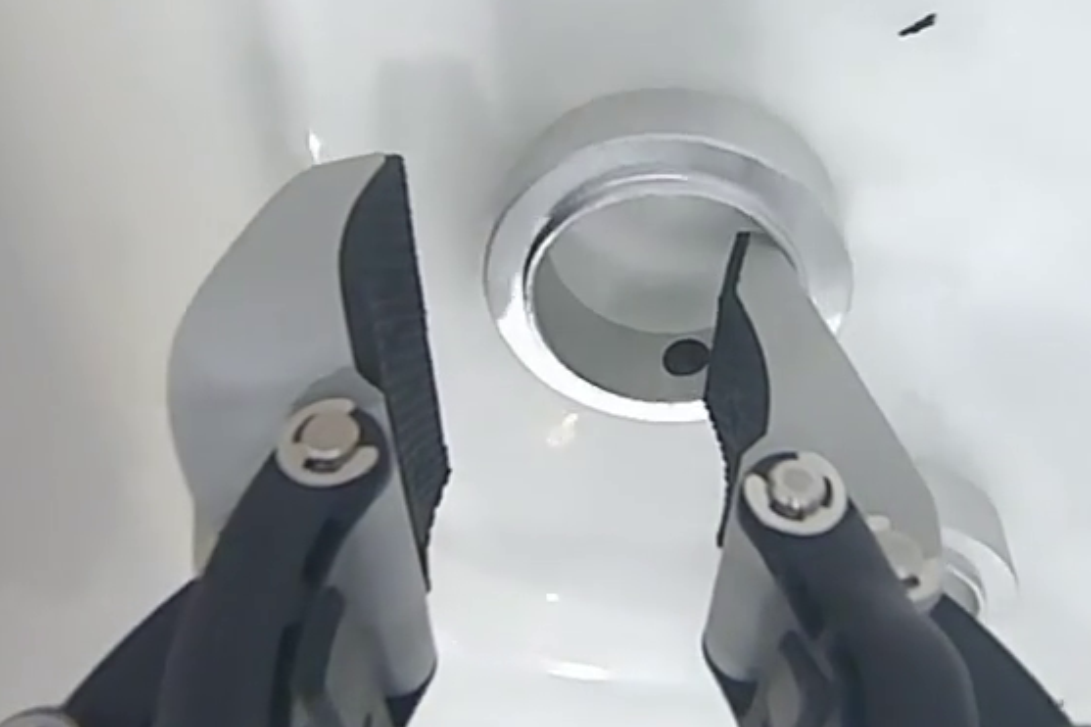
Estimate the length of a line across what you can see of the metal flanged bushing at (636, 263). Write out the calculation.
True span ≈ 5.0 cm
Edges: (513, 347), (808, 148)
Apparent span = √((808 − 513)² + (347 − 148)²) = 356 px
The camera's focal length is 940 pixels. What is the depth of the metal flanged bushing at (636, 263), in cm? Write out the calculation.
Depth = focal length × true span / apparent span = 940 × 5.0 / 356 = 13.2 cm
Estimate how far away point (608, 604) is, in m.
0.19
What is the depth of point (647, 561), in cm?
18.3
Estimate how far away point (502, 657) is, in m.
0.21
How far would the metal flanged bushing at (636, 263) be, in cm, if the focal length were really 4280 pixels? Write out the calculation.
Depth = focal length × true span / apparent span = 4280 × 5.0 / 356 = 60.1 cm
